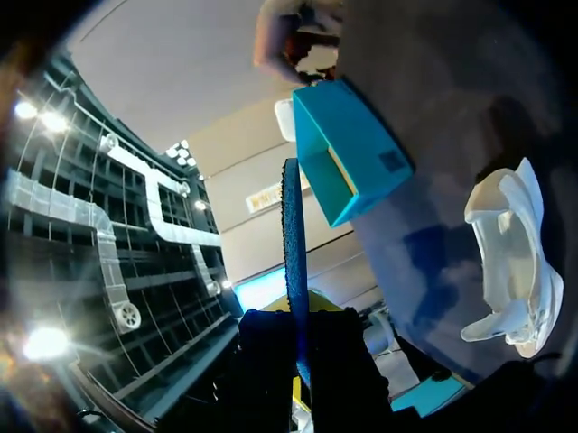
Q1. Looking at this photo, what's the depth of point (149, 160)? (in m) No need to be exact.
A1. 4.71 meters

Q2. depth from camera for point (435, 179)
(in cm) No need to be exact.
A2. 28 centimeters

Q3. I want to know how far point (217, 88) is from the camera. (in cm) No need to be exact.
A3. 106 centimeters

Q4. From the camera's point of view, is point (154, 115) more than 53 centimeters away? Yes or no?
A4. Yes

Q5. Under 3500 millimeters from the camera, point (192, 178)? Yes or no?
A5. No

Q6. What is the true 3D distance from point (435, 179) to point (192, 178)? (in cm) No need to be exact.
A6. 773 centimeters

